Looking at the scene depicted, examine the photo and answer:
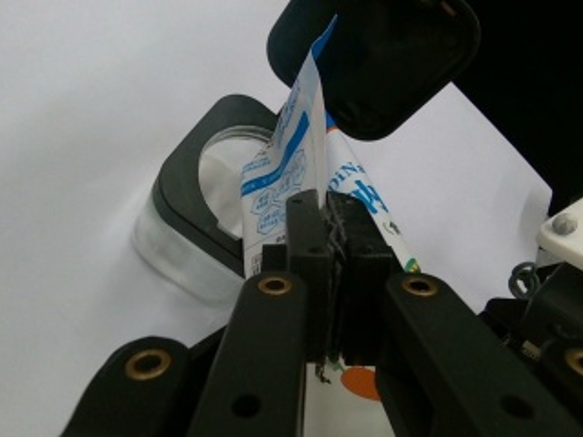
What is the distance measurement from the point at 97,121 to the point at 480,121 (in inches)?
15.50

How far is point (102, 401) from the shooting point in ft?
0.170

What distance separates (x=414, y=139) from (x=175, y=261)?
264mm

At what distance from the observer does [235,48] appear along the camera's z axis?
0.307 meters

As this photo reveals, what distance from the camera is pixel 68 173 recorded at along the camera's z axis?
0.705ft

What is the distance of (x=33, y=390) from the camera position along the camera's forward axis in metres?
0.175

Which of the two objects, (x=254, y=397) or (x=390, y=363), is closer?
(x=254, y=397)

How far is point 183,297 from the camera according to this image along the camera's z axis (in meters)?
0.222

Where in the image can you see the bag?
[288, 153]

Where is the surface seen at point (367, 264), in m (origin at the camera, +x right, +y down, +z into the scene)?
(0.016, 0.010, 0.083)

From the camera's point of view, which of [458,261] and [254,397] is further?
[458,261]

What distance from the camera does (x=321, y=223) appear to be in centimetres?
9.8

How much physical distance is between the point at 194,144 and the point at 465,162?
32.3cm

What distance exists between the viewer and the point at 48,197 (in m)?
0.206

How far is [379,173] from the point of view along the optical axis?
0.336 m

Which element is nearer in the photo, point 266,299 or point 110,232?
point 266,299

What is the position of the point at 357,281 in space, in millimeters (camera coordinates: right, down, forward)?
(14, 13, 84)

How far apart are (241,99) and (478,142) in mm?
331
